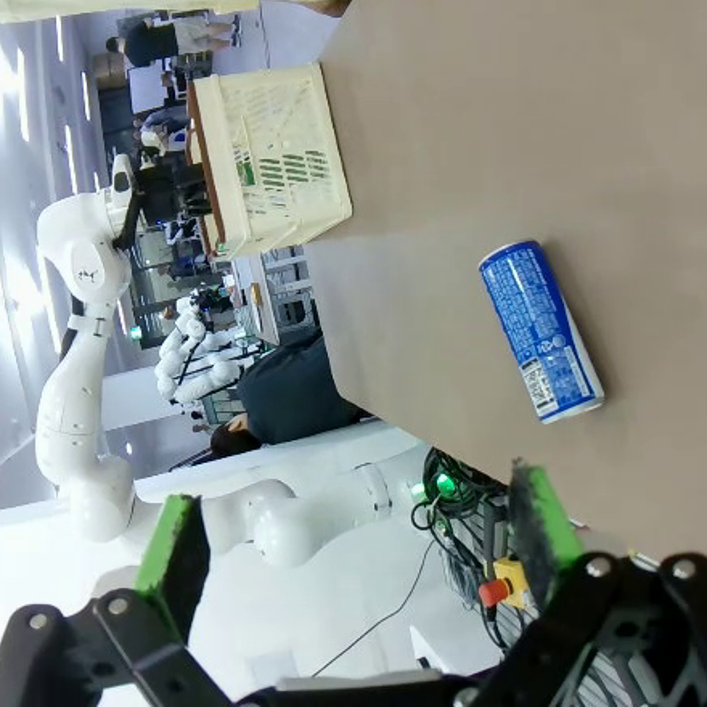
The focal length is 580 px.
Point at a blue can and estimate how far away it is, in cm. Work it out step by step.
Location: (542, 335)
Endpoints: (507, 246), (575, 415)
Size in the image = √((575 - 507)² + (415 - 246)²) = 182 px
Actual size ≈ 13.3 cm
Depth = focal length · actual size / size in the image = 580 · 13.3 / 182 = 42.4 cm
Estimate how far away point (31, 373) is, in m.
3.565
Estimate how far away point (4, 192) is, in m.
3.723
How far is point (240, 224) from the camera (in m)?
0.807
